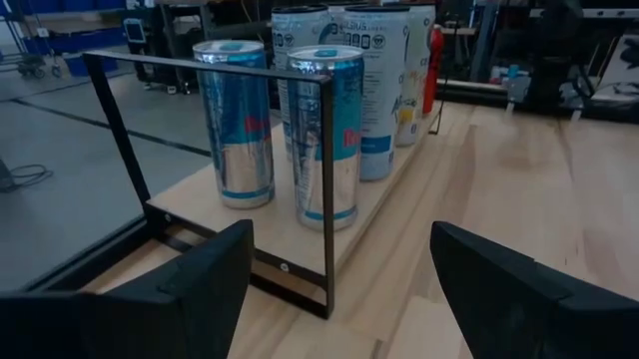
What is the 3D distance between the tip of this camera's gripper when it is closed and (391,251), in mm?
205

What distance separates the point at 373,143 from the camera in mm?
304

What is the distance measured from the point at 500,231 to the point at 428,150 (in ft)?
0.623

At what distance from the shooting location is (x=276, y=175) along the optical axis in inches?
13.10

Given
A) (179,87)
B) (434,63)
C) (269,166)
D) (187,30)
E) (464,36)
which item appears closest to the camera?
(269,166)

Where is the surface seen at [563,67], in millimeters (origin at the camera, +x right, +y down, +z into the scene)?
(435, -208, 575)

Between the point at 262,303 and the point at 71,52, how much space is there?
4.772 metres

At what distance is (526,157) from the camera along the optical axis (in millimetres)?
462

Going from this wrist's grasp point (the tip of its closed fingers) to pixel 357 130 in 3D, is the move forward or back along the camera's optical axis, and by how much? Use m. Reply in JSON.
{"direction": "forward", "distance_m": 0.121}

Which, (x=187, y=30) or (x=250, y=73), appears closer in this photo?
(x=250, y=73)

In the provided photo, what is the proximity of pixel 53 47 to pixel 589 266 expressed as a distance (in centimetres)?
483.8

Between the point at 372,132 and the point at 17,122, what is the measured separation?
4.186 metres

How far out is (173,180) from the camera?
224.0cm

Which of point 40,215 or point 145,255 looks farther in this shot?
point 40,215

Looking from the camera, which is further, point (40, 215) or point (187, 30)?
point (187, 30)

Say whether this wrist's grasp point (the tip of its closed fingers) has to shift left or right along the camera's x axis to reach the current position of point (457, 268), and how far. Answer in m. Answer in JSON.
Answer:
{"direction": "right", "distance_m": 0.029}

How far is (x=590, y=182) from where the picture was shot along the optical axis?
0.399 meters

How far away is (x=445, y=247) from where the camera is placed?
0.321ft

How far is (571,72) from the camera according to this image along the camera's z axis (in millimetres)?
591

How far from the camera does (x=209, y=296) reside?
70 millimetres

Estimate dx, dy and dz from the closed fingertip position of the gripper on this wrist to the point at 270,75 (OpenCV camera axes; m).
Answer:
(-0.036, -0.074, 0.056)

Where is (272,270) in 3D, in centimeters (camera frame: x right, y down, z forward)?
(-4.0, 7.1, 26.0)

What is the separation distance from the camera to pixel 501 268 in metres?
0.073

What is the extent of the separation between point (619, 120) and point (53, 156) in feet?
10.797

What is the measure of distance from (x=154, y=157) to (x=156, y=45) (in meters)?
2.108

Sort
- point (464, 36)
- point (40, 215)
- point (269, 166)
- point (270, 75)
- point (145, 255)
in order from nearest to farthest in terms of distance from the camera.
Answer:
point (270, 75) → point (269, 166) → point (145, 255) → point (40, 215) → point (464, 36)

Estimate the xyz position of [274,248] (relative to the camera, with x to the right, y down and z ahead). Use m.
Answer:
(-0.035, 0.049, 0.242)
